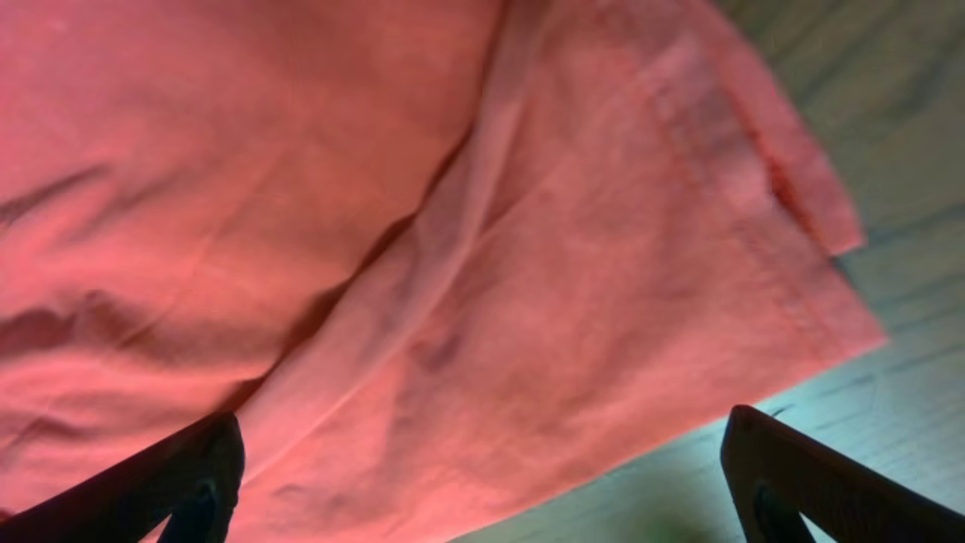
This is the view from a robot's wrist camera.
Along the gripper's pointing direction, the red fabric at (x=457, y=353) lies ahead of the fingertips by 0.082 metres.
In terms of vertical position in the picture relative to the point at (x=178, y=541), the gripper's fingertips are further up.
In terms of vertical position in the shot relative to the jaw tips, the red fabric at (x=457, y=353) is further up.
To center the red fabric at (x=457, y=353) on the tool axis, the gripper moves 0.008 metres left and 0.034 metres down.
